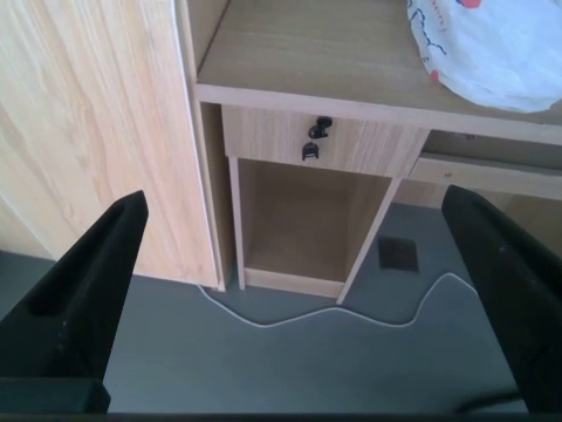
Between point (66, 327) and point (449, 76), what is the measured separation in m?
0.547

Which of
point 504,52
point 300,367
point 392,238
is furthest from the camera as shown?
point 392,238

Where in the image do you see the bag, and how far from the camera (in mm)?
(502, 53), 469 mm

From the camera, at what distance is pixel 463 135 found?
59.0 cm

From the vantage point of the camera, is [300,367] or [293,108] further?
[300,367]

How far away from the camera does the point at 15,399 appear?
6.2 centimetres

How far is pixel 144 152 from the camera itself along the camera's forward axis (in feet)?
2.104

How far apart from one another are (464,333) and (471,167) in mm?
685

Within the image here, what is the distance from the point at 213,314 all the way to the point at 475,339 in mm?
731

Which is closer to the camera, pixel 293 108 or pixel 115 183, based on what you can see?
pixel 293 108

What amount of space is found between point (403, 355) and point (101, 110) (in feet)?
3.099

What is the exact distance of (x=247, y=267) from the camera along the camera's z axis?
1.027m

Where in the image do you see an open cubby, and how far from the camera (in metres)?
(306, 223), 1.118 metres

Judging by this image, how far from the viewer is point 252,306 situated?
111.1 cm

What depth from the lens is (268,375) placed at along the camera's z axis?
1.008m

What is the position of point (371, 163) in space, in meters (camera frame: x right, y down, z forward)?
(0.140, -0.073, 0.622)

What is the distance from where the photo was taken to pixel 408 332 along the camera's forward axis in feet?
3.617

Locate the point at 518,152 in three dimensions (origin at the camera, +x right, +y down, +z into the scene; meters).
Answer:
(0.352, -0.086, 0.605)

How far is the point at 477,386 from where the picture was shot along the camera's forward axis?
104.2cm
